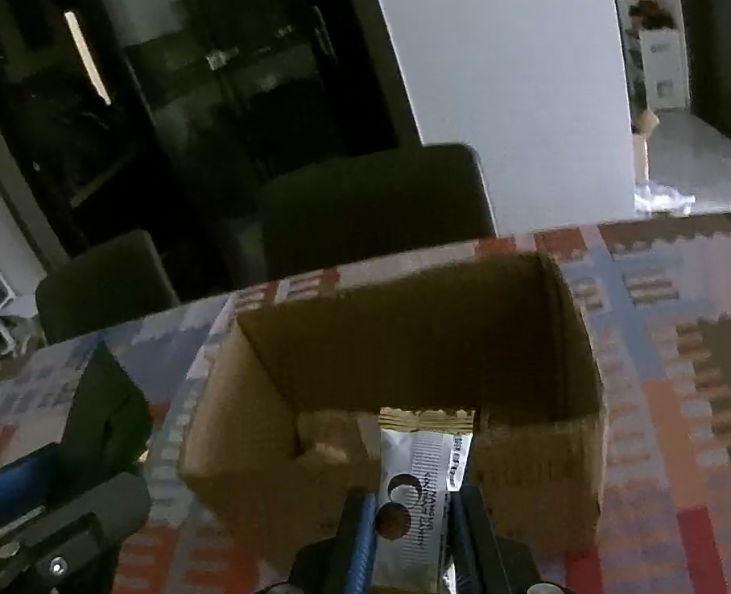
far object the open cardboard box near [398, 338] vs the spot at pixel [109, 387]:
the open cardboard box near [398, 338]
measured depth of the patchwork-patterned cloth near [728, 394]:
327 mm
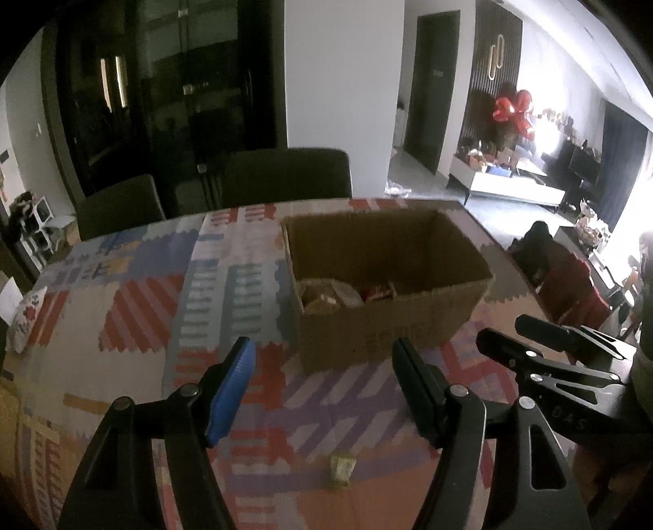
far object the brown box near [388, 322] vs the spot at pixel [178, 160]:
the spot at pixel [178, 160]
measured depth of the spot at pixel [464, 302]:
259 mm
